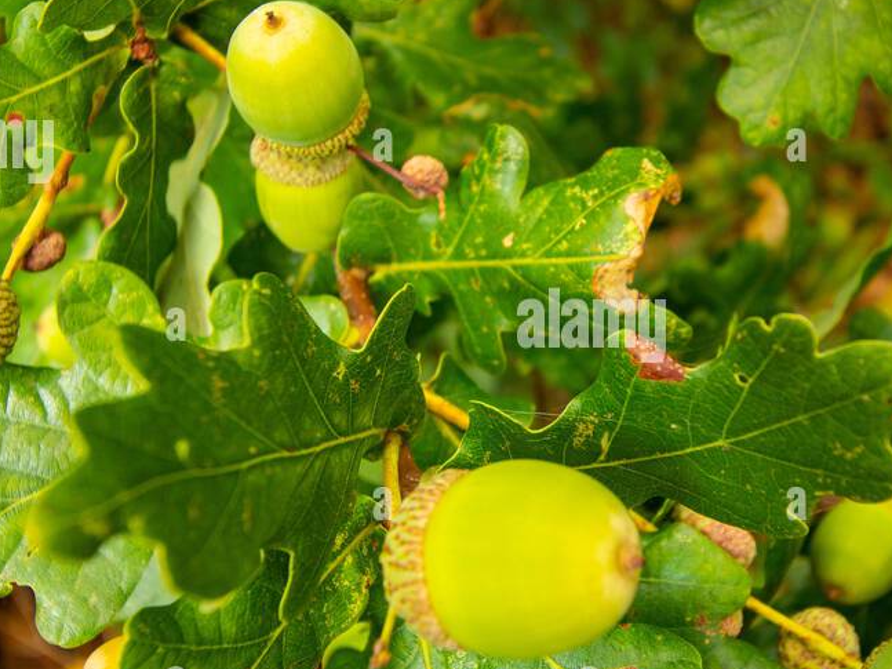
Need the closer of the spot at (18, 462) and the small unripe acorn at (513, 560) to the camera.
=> The small unripe acorn at (513, 560).
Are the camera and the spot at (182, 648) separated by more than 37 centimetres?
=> No.
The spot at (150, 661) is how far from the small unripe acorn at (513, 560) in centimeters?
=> 3.9 centimetres.
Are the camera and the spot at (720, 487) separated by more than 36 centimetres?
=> No.
